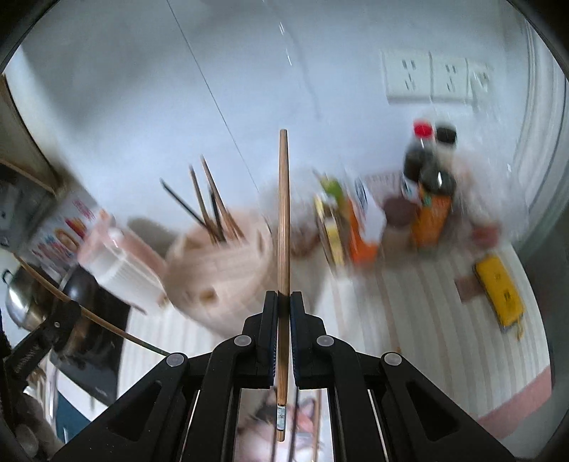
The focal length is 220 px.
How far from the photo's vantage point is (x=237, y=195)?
41.9 centimetres

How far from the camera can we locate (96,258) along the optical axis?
29.5cm

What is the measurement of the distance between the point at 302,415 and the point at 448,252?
385mm

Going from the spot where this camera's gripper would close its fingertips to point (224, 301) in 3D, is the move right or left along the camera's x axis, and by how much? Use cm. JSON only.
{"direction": "left", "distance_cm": 5.6}

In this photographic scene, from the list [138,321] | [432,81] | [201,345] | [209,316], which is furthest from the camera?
[138,321]

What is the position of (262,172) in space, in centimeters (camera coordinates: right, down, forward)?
(-3.9, -12.3, 37.8)

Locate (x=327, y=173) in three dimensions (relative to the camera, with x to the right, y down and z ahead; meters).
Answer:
(0.078, -0.124, 0.384)

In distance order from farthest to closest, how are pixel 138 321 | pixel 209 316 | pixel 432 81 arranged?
1. pixel 138 321
2. pixel 432 81
3. pixel 209 316

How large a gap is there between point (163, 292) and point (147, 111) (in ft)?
1.212

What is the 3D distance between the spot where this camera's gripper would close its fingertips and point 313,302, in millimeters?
257

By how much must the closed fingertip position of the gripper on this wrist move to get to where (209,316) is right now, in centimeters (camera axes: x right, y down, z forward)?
(-7.1, 3.3, 6.0)

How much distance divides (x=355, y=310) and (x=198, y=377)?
0.322 metres

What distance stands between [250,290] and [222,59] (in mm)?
298

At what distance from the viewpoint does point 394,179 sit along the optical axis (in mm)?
385

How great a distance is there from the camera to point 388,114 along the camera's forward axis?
0.285m

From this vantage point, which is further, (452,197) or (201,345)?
(201,345)

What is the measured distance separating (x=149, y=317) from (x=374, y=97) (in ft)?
2.128

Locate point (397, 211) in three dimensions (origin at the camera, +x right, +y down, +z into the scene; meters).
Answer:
(0.168, -0.045, 0.298)

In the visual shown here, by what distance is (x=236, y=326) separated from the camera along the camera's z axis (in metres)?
0.212

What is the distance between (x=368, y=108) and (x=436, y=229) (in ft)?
0.725

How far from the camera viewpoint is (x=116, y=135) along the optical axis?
0.275 meters

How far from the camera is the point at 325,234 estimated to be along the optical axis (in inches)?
12.60

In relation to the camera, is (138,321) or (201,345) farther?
(138,321)

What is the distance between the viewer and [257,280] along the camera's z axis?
0.194 m

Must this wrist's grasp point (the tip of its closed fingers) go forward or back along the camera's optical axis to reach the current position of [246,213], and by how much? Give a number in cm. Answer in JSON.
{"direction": "forward", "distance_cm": 12.3}

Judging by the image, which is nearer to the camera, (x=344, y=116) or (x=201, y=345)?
(x=344, y=116)

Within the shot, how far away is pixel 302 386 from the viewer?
67 millimetres
